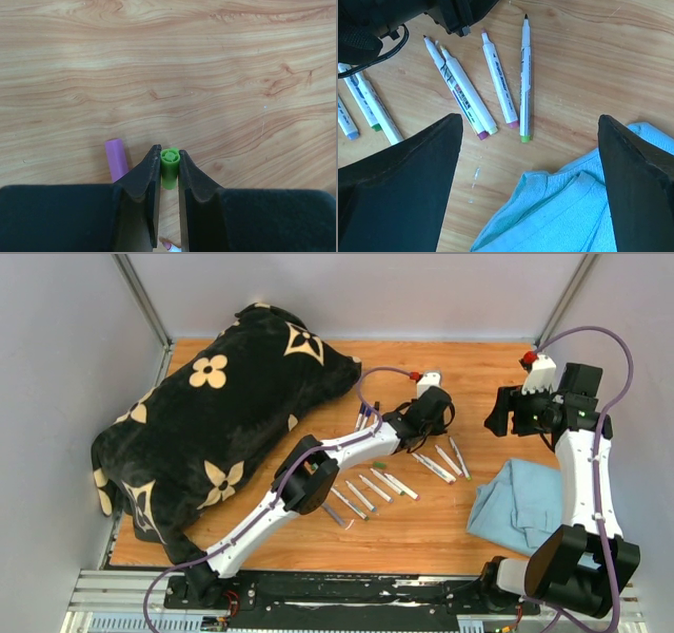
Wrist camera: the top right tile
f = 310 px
Prompt: What distance is the markers at (498, 88) from the robot's fingertips, in cm?
Response: Estimated at 18.6 centimeters.

